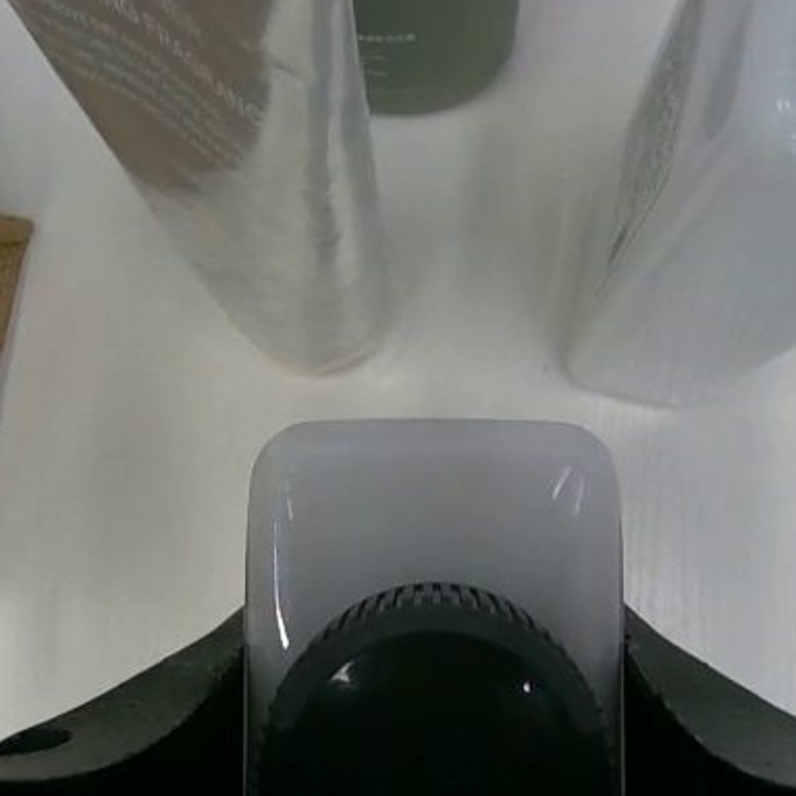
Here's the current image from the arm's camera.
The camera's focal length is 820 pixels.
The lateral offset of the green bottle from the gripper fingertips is three millimetres left.
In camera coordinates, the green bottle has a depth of two hundred twenty-three millimetres.
